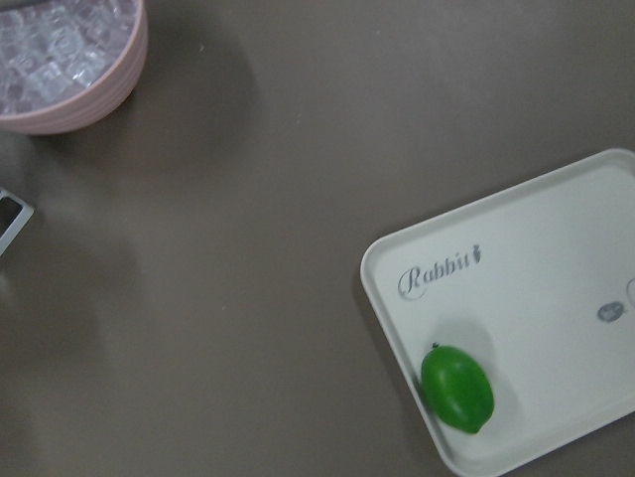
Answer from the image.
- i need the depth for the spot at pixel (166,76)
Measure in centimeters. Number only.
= 45.8
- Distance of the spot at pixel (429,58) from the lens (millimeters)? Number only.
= 474
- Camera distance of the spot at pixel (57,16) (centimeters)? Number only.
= 44.0
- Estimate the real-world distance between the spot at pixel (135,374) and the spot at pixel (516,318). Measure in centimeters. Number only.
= 33.8
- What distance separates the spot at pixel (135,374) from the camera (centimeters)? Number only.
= 39.4
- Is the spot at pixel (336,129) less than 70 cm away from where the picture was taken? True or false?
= true
